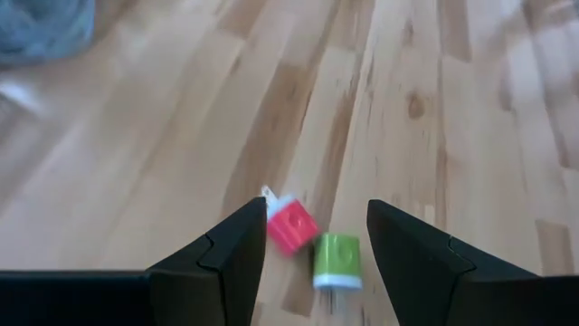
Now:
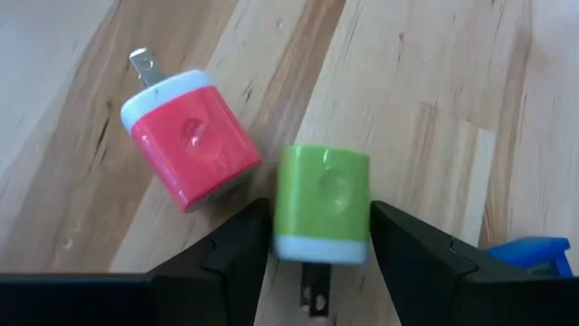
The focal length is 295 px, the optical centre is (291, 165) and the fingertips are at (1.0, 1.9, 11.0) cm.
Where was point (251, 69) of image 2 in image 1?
[305, 184]
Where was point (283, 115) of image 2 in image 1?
[324, 202]
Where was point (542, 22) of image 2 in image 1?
[450, 142]
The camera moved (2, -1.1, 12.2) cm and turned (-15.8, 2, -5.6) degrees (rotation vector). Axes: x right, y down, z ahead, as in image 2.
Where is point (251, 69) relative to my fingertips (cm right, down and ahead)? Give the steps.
Match in image 1: (305, 184)
Lens distortion: small
Corrected for the turn = (305, 184) rotated by (15.8, -2, 5.6) degrees = (297, 103)
Parallax in x = 297 - 251 = 46 px
Pixels from centre = 297 - 291 = 6 px
Depth = (focal length · move right - pixels from centre · move ahead) / parallax = (295 · 2 - 6 · 12.2) / 46 = (590 - 73.2) / 46 = 516.8 / 46 = 11.2 cm
Right of the camera = (x - centre x) · depth / focal length = (251 - 291) · 11.2 / 295 = -1.5 cm
Down from the camera = (y - centre y) · depth / focal length = (69 - 165) · 11.2 / 295 = -3.6 cm
Offset = (right, down, depth) - fingertips = (-1.5, -3.6, 11.2) - (1.0, 1.9, 11.0) = (-2.5, -5.5, 0.2) cm
Would closing now pinch that exact spot? no
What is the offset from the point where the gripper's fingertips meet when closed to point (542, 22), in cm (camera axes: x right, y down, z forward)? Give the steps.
Match in image 1: (450, 142)
Lens distortion: small
Corrected for the turn = (450, 142) rotated by (15.8, -2, 5.6) degrees = (451, 74)
Parallax in x = 451 - 542 = -91 px
Pixels from centre = 451 - 291 = 160 px
Depth = (focal length · move right - pixels from centre · move ahead) / parallax = (295 · 2 - 160 · 12.2) / (-91) = (590 - 1952) / (-91) = -1362 / (-91) = 15.0 cm
Right of the camera ≈ 13.0 cm
Down from the camera ≈ -7.3 cm
Offset = (right, down, depth) - fingertips = (13.0, -7.3, 15.0) - (1.0, 1.9, 11.0) = (12.0, -9.2, 4.0) cm
Would closing now pinch that exact spot? no
